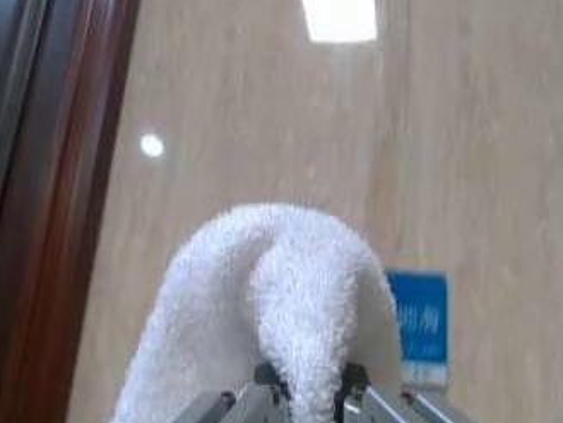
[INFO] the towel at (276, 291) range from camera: 0.201 m
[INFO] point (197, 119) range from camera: 0.468 m
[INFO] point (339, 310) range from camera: 0.189 m
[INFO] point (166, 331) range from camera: 0.210 m
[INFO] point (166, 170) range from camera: 0.460 m
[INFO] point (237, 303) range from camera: 0.211 m
